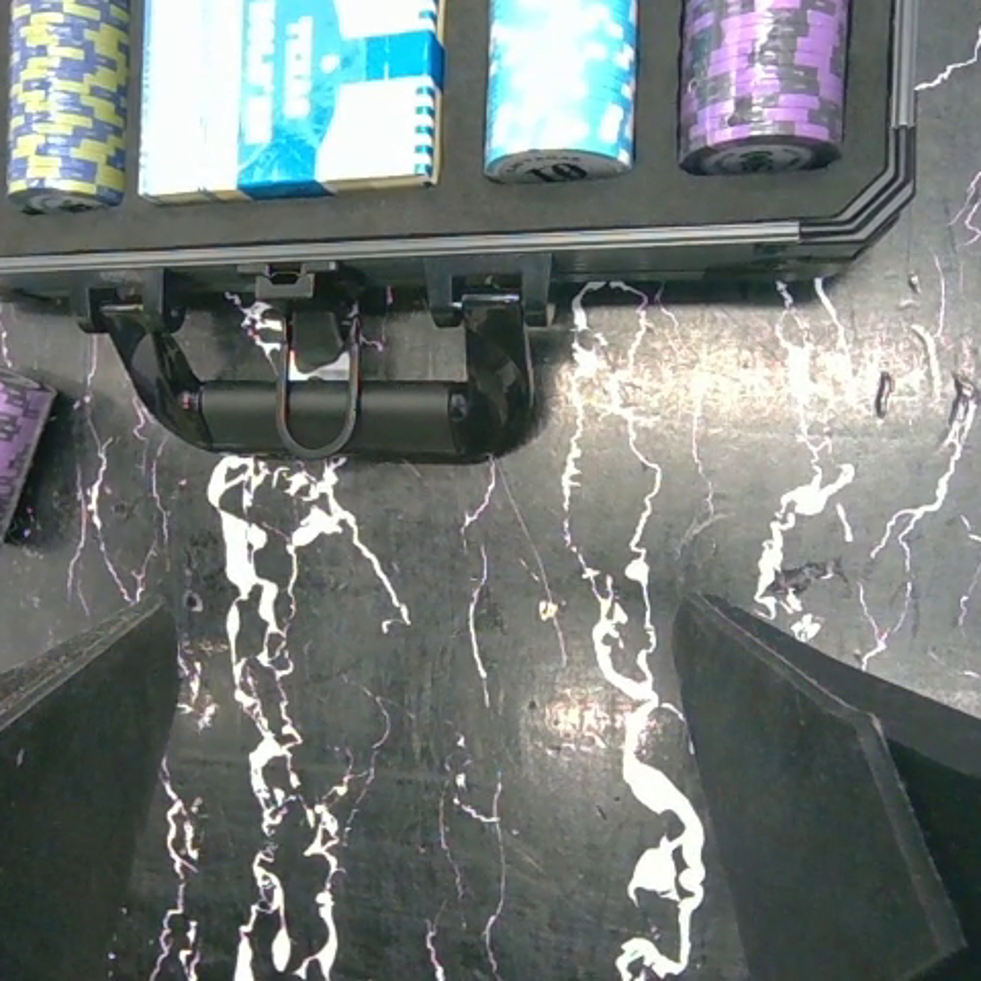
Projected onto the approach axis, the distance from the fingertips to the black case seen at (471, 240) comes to 0.13 m.
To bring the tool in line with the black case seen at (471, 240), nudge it right.
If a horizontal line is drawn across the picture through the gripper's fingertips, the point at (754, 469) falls above it.
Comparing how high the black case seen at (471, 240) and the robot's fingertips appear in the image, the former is higher.
